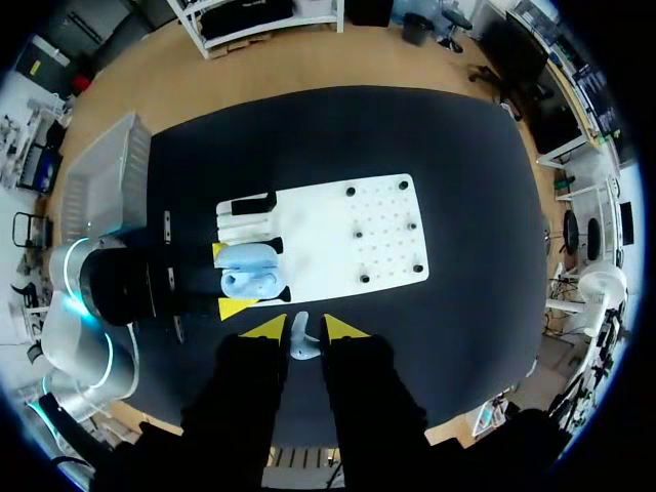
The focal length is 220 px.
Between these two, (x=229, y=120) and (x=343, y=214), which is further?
(x=229, y=120)

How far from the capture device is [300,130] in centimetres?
31.1

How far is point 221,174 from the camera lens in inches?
12.29

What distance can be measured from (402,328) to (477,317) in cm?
14.8

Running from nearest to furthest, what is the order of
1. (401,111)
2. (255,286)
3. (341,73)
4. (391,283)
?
1. (255,286)
2. (391,283)
3. (401,111)
4. (341,73)

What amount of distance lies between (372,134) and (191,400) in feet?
1.922

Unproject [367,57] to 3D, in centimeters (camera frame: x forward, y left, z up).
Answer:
(111.2, -38.2, 129.8)

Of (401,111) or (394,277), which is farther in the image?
(401,111)

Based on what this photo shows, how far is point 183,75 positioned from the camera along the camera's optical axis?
1197 mm

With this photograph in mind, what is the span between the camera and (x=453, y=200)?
11.49 inches

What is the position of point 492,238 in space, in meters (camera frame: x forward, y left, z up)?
(0.283, -0.310, 0.002)

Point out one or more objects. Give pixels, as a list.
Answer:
- white earbud (299, 339)

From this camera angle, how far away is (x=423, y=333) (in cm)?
28.0

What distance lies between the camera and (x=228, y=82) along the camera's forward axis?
115.9 cm

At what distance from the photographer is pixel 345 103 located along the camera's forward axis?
312 millimetres

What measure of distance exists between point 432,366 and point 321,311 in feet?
0.708

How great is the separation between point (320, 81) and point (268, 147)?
3.877 feet

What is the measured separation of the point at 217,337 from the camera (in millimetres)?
293
